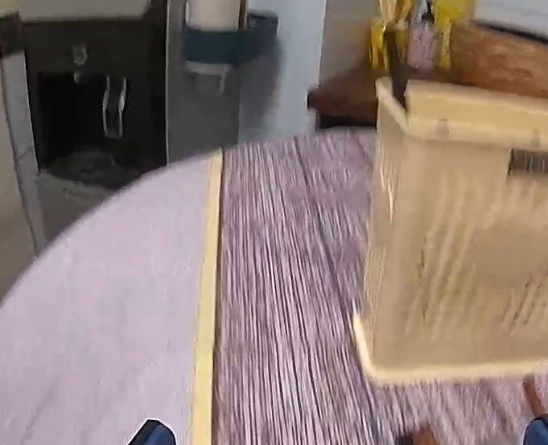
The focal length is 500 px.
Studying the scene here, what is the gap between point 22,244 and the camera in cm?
92.8

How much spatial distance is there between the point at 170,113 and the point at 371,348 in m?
0.598

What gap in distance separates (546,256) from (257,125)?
2.646ft

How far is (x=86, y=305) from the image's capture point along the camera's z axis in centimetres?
32.0

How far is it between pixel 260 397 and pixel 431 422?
95 mm

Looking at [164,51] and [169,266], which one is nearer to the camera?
[169,266]

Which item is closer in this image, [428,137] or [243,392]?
[428,137]

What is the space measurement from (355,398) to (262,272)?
130mm

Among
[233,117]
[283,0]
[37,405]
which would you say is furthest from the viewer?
[233,117]

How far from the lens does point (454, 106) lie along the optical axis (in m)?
0.251

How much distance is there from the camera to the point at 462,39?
780 mm

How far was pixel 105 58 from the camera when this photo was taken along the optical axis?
717mm

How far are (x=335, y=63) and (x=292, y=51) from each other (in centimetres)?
9.6

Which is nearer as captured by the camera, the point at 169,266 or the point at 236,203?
the point at 169,266

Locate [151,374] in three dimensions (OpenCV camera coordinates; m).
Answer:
(-0.072, 0.085, 0.269)

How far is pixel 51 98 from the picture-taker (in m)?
0.829

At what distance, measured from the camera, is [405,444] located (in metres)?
0.228

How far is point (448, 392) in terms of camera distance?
259 mm

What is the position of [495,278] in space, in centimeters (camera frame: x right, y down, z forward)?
(11.1, 2.6, 23.0)

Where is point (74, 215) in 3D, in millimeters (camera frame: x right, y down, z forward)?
(-383, -23, 892)

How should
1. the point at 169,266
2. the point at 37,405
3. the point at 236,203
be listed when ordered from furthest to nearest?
the point at 236,203, the point at 169,266, the point at 37,405

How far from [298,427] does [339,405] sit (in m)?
0.027

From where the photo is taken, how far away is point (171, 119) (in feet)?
2.544
